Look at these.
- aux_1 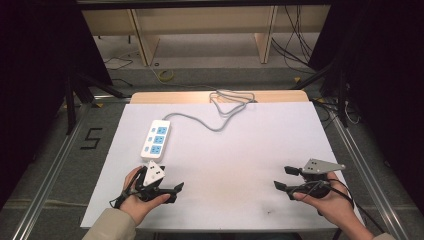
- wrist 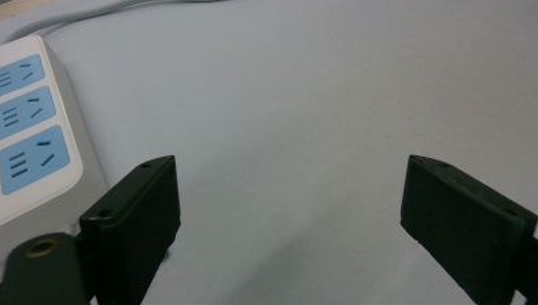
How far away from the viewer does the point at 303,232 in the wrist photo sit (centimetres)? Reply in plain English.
Seen from the camera, the point at 303,232 in the wrist photo lies at a depth of 15.6 centimetres.
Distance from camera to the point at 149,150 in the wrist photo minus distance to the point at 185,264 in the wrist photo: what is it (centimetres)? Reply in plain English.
The extra depth of the point at 149,150 in the wrist photo over the point at 185,264 in the wrist photo is 4.3 centimetres.
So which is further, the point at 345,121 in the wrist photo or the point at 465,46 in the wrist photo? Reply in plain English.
Checking the point at 345,121 in the wrist photo against the point at 465,46 in the wrist photo, the farther from the camera turns out to be the point at 465,46 in the wrist photo.
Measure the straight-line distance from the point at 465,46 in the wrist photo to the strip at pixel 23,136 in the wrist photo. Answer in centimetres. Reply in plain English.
A string stretched from the point at 465,46 in the wrist photo to the strip at pixel 23,136 in the wrist photo would measure 31.3 centimetres.
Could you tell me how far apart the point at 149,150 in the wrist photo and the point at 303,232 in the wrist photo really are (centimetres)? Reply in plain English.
The distance from the point at 149,150 in the wrist photo to the point at 303,232 in the wrist photo is 11.2 centimetres.
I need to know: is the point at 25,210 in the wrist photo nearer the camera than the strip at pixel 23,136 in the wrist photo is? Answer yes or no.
Yes
